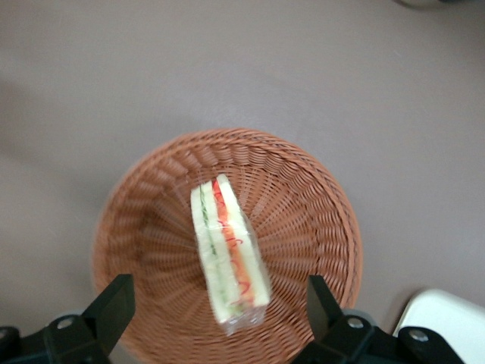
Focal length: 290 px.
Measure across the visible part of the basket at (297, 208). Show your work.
True size: about 28.6 cm
Edges: (94, 247), (360, 245)
Size in the image = sqrt((360 - 94)^2 + (247 - 245)^2) = 266 px
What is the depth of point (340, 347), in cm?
9.0
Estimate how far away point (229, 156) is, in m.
0.336
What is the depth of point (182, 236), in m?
0.350
